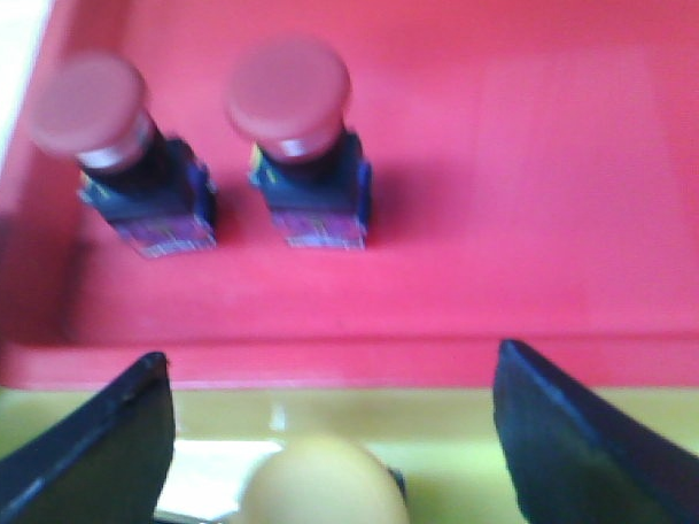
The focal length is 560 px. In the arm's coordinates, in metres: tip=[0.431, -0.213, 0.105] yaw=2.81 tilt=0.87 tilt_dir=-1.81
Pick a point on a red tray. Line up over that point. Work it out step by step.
Red tray: at (523, 115)
Spot straight below the gripper: (371, 452)
Error right in the image ≈ 0.075 m
Error up in the image ≈ 0.138 m
Image right, in the arm's axes = (cos(yaw), sin(yaw)) = (cos(2.81), sin(2.81)) = (-0.946, 0.326)
Image up, in the arm's axes = (-sin(yaw), cos(yaw)) = (-0.326, -0.946)
Move = error right × image right + error up × image up = 0.075 × (-0.946, 0.326) + 0.138 × (-0.326, -0.946) = (-0.116, -0.106) m
New position = tip + move = (0.431, -0.213) + (-0.116, -0.106) = (0.315, -0.319) m
Length of the move = √((-0.116)² + (-0.106)²) = 0.157 m
Lined up to begin with (within 0.02 m)? 0.157 ≥ 0.02, so no
